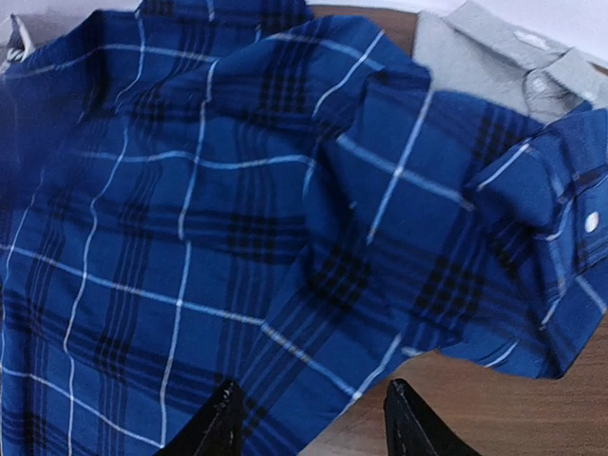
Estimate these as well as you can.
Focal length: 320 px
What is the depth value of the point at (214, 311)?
approximately 0.221 m
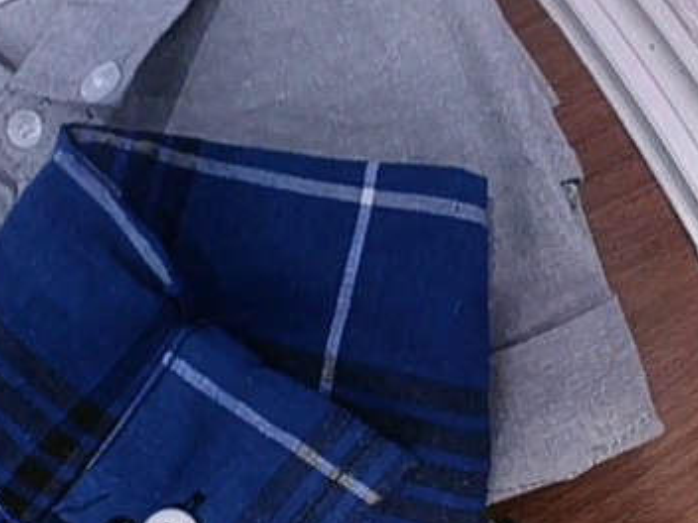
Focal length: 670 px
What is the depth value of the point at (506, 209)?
approximately 0.162 m
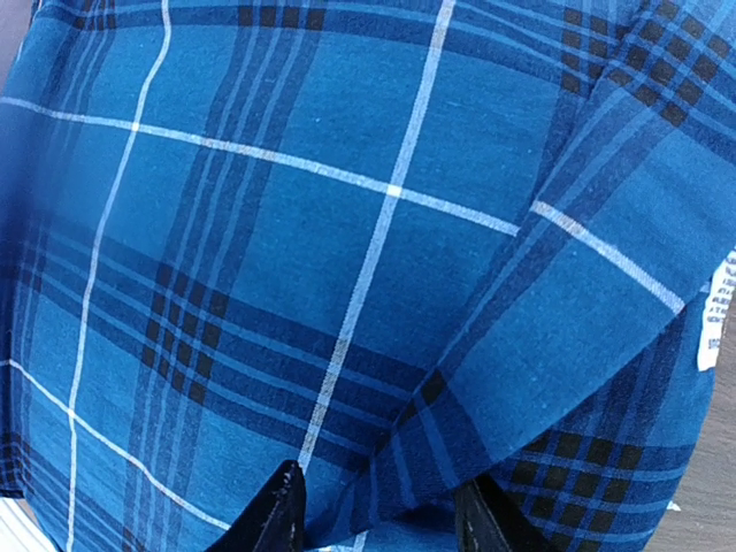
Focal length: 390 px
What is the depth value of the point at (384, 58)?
approximately 0.104 m
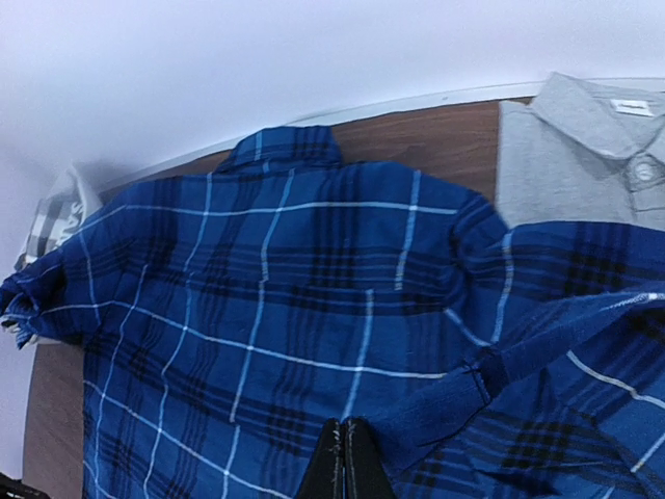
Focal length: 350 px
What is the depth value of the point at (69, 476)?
approximately 0.356 m
